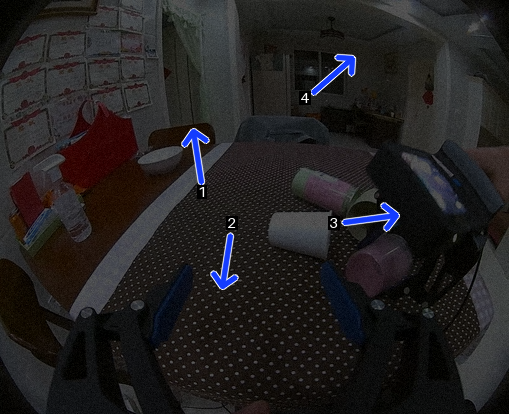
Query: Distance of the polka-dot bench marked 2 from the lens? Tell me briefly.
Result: The depth is 24.9 centimetres.
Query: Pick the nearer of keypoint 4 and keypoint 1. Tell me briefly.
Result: Keypoint 1, by the look of it.
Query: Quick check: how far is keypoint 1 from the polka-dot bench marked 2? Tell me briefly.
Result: approx 95.1 centimetres
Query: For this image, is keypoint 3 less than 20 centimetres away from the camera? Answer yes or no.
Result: yes
